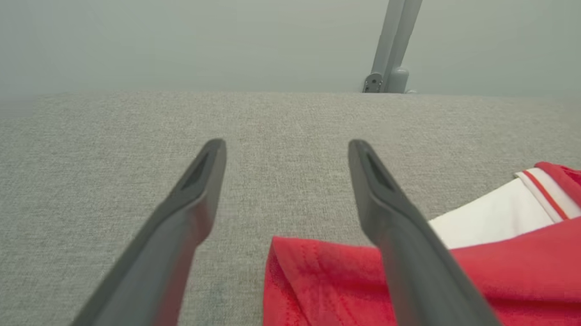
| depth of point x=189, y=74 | 23 inches |
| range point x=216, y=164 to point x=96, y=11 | 22 inches |
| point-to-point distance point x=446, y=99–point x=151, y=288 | 14 inches |
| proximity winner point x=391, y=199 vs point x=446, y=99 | Point x=391, y=199 |
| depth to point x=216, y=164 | 4 inches |
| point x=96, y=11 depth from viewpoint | 19 inches |
